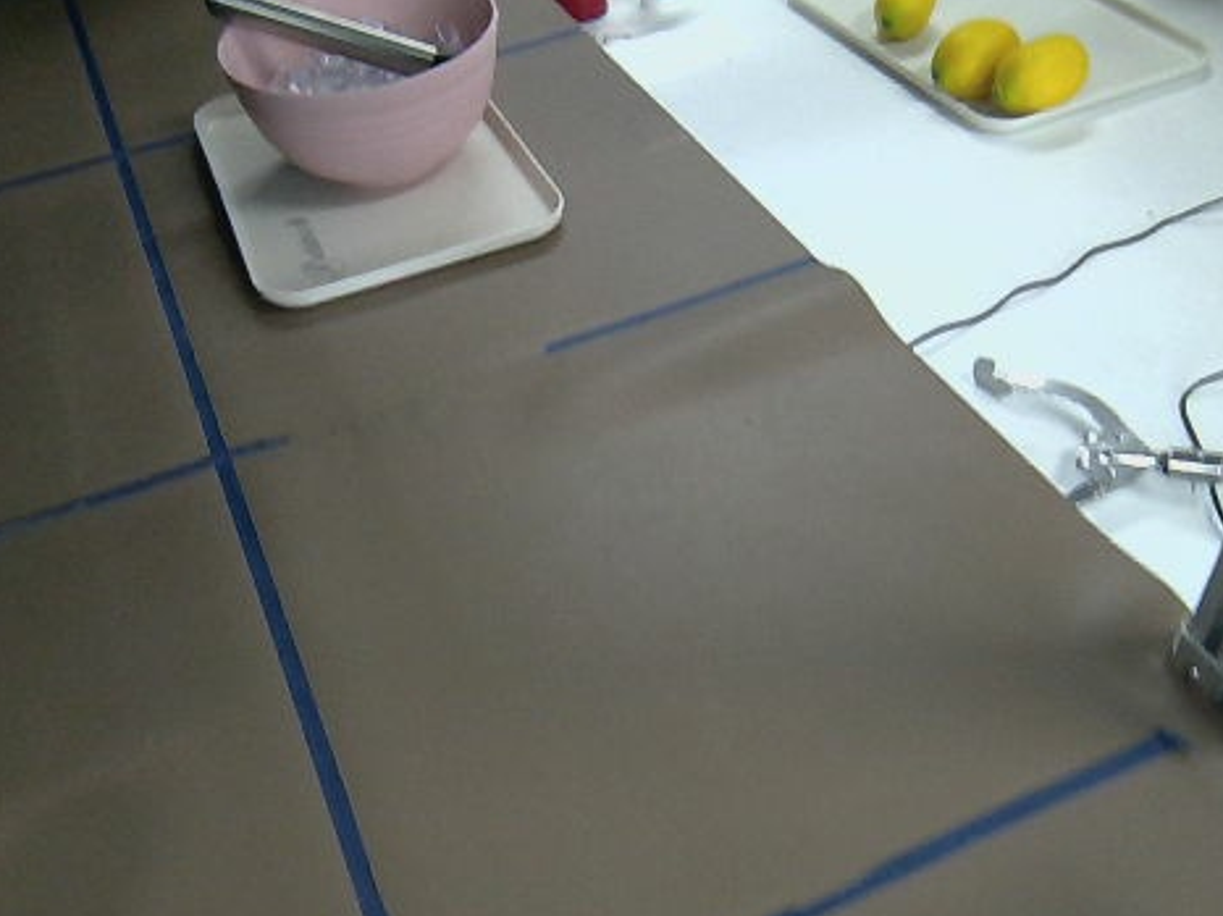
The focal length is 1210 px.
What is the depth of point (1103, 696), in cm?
55.2
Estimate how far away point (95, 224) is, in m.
0.892
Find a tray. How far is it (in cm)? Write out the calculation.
Location: (1142, 59)
Edge pixels: (862, 53), (1205, 53)
Size in the image = 1205 - 862 = 343 px
Real size ~ 31.9 cm
Distance from the camera = focal length * real size / size in the image = 1210 * 31.9 / 343 = 112.5 cm
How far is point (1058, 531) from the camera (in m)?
0.622
